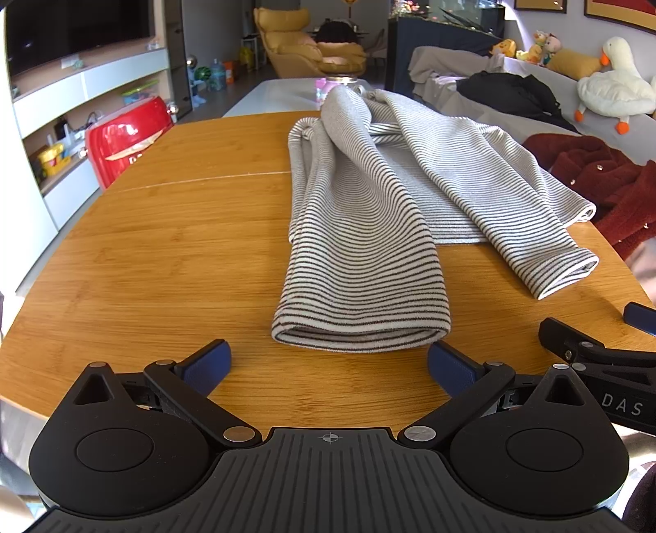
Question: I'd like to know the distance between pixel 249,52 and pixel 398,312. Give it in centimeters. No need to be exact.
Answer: Roughly 619 cm.

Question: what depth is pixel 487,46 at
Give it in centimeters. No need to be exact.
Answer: Roughly 178 cm.

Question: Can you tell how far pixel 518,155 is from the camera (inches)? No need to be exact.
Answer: Roughly 13 in.

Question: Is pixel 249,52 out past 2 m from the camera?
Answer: Yes.

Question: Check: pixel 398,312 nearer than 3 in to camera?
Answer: No.

